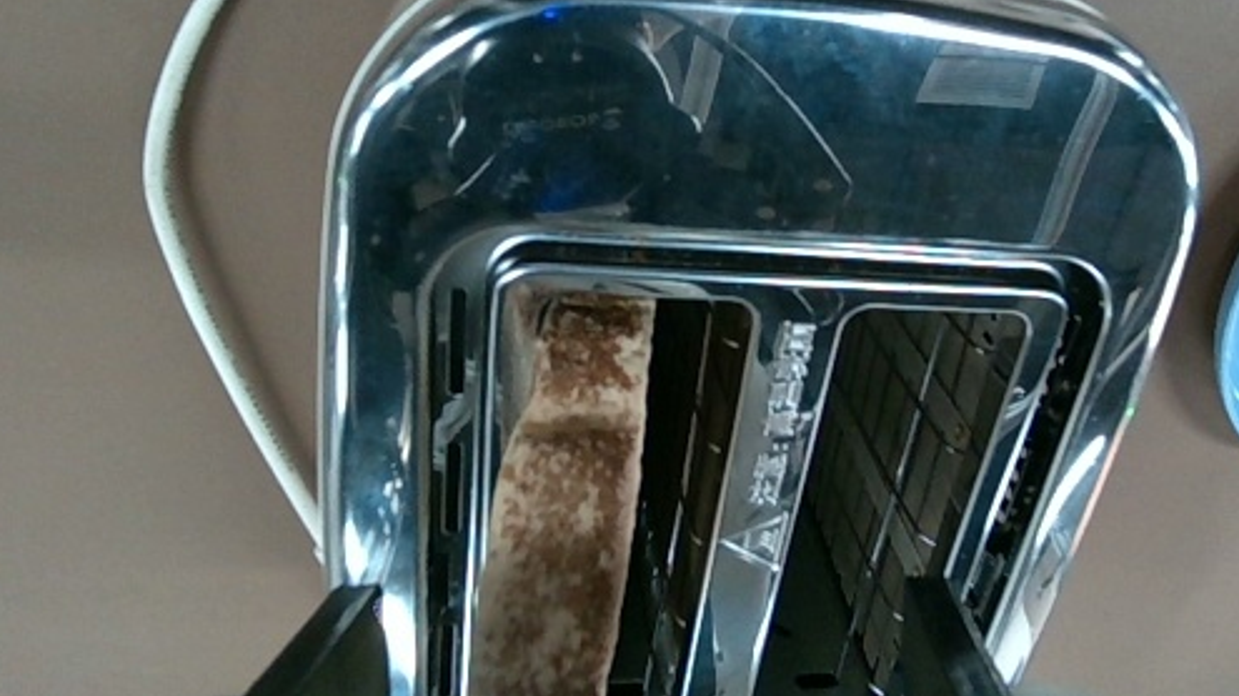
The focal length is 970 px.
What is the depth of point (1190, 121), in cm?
37.5
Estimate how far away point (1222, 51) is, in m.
0.36
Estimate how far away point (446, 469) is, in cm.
16.4
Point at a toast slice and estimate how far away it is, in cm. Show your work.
Position in the image: (556, 574)
Edge pixels: (485, 557), (627, 573)
Span in the image = sqrt((627 - 485)**2 + (573 - 557)**2) = 143 px
Real span ~ 2.0 cm
Distance from the camera = focal length * real span / span in the image = 970 * 2.0 / 143 = 13.6 cm
